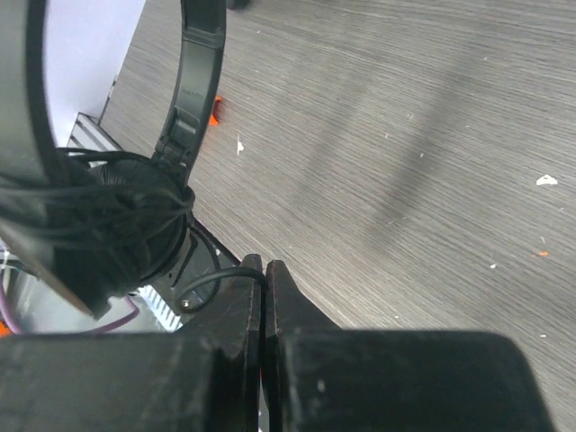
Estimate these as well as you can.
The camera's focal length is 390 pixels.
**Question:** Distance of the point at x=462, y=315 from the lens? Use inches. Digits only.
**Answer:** 10.7

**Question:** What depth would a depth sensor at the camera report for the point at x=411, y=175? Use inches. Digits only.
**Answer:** 12.0

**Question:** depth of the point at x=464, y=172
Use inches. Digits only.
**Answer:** 11.1

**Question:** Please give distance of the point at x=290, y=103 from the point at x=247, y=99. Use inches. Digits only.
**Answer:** 2.4

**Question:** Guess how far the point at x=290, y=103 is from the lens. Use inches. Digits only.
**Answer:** 15.2

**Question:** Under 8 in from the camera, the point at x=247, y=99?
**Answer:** no

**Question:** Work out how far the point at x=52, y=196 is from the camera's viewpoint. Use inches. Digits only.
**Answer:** 4.5

